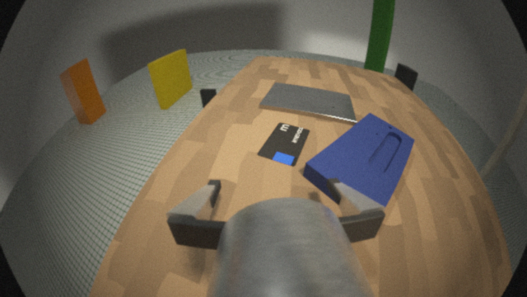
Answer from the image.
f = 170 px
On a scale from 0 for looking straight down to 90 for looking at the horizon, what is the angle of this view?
48 degrees

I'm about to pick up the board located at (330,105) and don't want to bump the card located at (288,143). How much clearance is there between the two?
4 centimeters

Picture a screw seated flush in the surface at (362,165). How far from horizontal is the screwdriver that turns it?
90 degrees

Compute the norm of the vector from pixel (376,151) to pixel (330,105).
15 centimeters

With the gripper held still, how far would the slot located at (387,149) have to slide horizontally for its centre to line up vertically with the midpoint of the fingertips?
18 centimeters

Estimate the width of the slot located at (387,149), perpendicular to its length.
3 centimeters

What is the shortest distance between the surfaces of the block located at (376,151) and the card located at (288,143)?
2 centimeters

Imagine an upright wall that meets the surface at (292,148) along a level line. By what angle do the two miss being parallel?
90 degrees

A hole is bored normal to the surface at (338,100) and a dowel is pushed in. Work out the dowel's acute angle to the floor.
90 degrees

